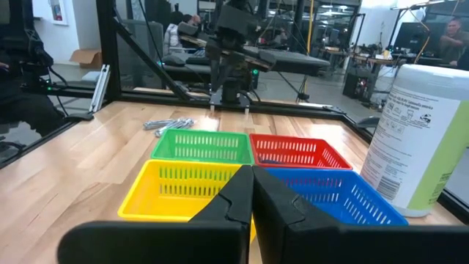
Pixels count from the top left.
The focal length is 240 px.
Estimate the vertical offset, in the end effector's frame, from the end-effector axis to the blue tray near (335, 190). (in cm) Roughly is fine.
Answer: 15 centimetres down
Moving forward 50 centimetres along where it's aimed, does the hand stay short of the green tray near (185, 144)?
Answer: nope
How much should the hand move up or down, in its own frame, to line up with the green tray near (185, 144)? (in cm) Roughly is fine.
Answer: 12 centimetres down
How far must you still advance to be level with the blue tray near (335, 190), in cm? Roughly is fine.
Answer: approx. 21 centimetres
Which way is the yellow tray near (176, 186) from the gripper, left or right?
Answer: left
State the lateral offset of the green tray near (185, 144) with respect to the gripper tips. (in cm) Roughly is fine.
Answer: 10 centimetres to the left
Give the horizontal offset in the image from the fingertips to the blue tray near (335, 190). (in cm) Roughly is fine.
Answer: 15 centimetres to the right
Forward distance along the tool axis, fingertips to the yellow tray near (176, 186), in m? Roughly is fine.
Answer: approx. 0.20 metres
